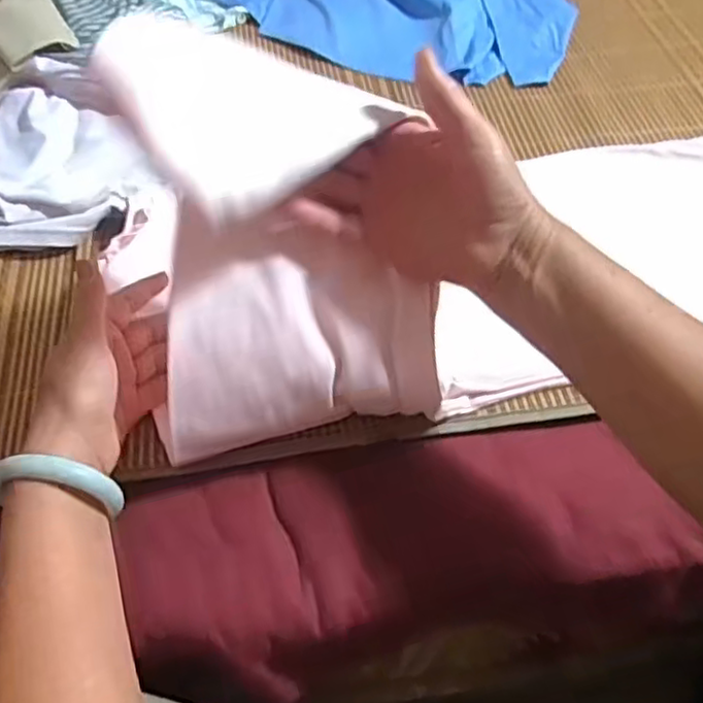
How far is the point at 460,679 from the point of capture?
592 mm

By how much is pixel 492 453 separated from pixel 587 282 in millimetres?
154

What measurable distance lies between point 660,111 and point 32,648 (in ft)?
2.328

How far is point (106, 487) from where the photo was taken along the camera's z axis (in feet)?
1.317

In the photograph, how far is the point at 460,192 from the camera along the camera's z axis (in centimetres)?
39.5

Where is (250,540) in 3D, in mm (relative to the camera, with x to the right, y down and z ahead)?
(-65, 121, 461)

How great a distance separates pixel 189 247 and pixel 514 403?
24.8 centimetres

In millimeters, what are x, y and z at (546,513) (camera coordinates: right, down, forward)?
(127, 105, 476)

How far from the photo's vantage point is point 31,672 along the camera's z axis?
0.338 m

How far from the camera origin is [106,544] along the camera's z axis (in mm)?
400

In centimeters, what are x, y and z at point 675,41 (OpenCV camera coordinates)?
(36.8, -35.3, 79.4)

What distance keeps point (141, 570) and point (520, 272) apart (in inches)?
11.61

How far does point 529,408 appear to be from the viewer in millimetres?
500

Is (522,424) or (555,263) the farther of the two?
(522,424)

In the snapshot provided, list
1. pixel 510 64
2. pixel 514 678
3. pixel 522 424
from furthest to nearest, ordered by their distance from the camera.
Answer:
pixel 510 64, pixel 514 678, pixel 522 424

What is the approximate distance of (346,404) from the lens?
450 mm

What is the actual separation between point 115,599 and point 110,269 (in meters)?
0.262

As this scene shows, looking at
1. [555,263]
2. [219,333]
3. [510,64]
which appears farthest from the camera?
[510,64]

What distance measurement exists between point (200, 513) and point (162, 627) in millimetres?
72

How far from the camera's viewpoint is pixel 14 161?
62.9 centimetres

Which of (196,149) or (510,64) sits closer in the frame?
(196,149)

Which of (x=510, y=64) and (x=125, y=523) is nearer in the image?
(x=125, y=523)

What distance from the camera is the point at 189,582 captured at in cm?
43.9
